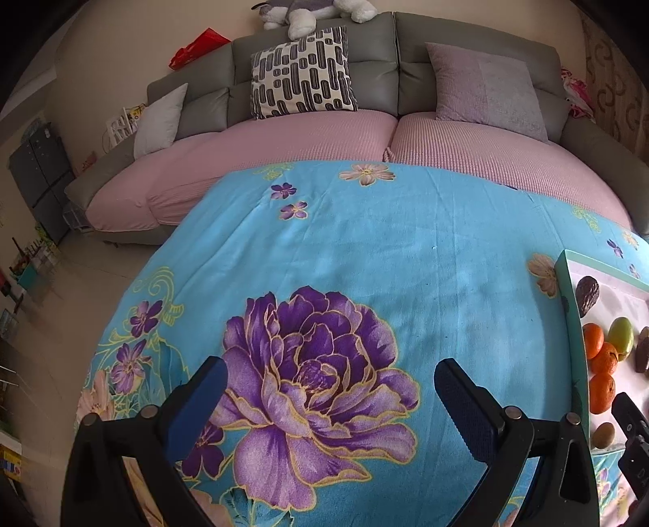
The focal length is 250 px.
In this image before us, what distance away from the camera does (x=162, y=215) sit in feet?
2.278

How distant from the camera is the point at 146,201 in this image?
2.226 ft

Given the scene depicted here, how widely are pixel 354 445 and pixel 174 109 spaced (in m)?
1.520

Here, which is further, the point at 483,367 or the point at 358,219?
the point at 358,219

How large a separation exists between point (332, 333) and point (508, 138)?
72.0cm

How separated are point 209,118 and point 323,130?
2.614 feet

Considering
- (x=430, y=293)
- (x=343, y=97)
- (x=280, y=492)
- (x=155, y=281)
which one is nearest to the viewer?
(x=280, y=492)

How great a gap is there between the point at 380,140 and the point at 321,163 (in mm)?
271

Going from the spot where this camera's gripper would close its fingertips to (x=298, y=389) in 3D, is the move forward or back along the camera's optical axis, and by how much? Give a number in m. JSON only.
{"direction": "forward", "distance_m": 0.051}

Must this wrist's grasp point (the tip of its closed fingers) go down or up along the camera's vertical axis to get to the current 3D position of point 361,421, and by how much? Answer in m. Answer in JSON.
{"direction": "down", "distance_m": 0.065}

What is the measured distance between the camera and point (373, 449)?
148mm

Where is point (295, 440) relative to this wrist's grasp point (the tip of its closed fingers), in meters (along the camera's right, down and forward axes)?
(-0.024, 0.078, 0.026)

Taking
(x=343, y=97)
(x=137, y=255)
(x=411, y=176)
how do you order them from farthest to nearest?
(x=137, y=255) → (x=343, y=97) → (x=411, y=176)

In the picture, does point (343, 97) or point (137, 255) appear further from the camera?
point (137, 255)

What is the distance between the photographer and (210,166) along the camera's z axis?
22.88 inches

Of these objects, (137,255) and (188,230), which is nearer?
(188,230)

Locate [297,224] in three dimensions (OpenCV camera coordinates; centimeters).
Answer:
(-4.0, -7.8, 31.1)

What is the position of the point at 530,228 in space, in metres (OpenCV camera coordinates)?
(0.288, -0.082, 0.263)

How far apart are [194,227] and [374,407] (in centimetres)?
34.3

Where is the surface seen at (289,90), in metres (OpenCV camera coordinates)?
(-0.137, -0.676, 0.656)

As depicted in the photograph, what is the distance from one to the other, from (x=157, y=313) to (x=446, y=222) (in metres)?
0.369

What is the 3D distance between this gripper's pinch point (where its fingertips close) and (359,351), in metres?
0.077

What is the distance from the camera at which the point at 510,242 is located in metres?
0.254

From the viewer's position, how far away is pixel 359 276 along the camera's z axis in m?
0.251

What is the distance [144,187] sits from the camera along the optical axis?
0.689 m

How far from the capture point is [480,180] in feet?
1.123

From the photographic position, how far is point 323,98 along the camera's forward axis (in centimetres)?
66.8
